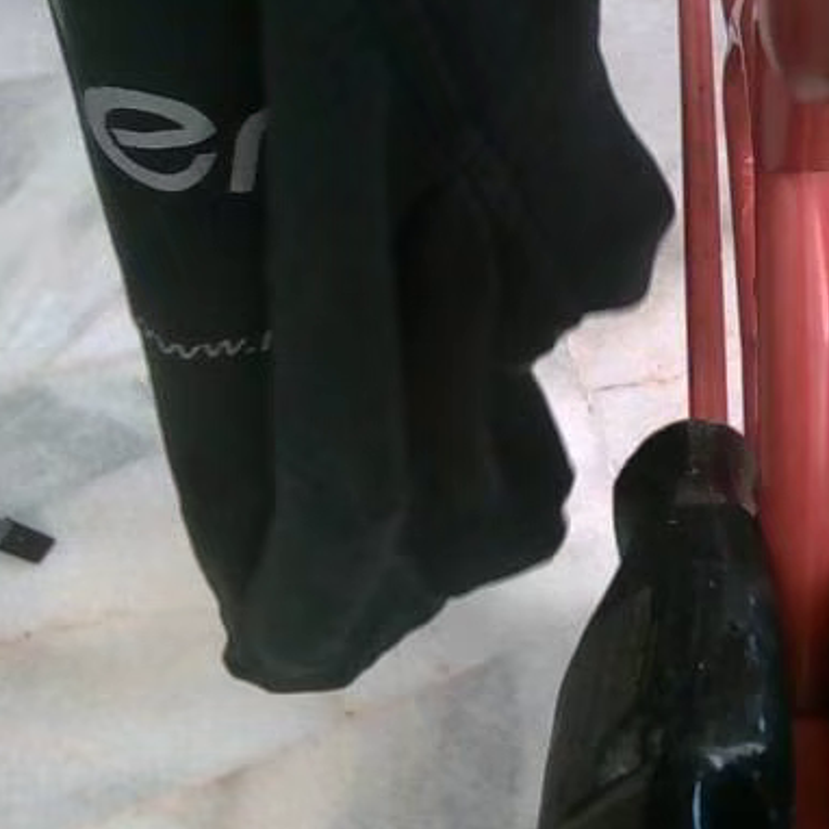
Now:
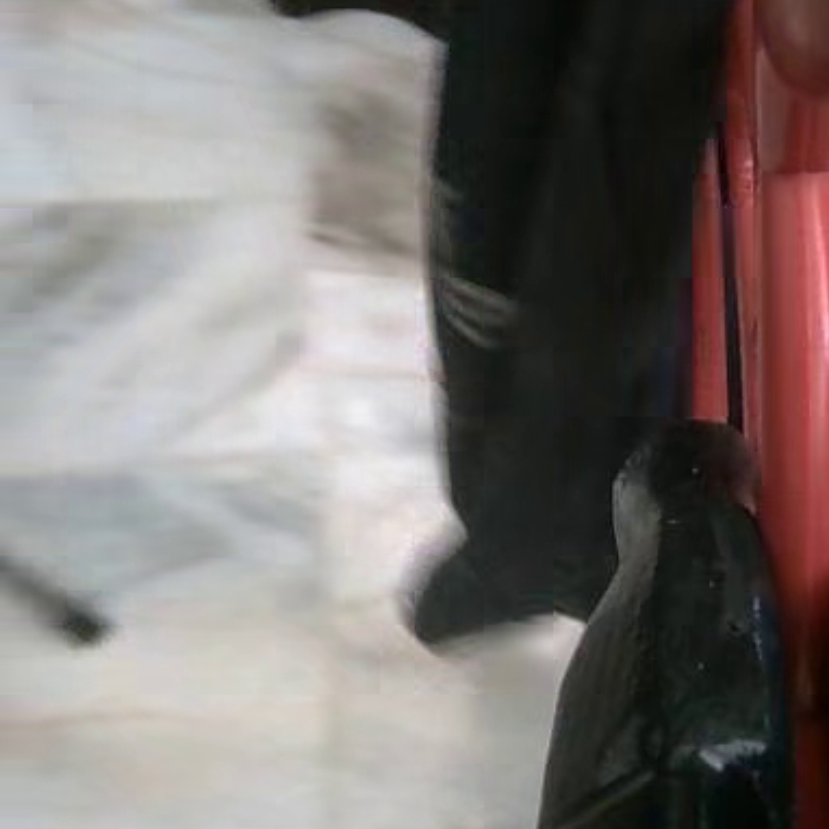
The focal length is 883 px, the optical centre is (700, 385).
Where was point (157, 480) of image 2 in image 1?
[63, 388]
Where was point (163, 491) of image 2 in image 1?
[73, 398]
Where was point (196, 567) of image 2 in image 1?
[128, 468]
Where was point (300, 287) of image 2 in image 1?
hidden
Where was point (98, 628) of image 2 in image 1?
[41, 542]
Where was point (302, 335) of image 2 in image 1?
hidden
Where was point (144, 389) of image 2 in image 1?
[22, 295]
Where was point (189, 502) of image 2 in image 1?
[104, 404]
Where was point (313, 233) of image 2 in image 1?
hidden
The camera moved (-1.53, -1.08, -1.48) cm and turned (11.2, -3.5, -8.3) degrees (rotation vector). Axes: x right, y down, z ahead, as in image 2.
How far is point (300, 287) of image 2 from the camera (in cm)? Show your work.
In image 1: hidden, so can't triangulate
Depth by eye ≈ 87.5 cm
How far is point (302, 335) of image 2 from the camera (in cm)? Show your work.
In image 1: hidden, so can't triangulate
Depth by eye ≈ 85.2 cm
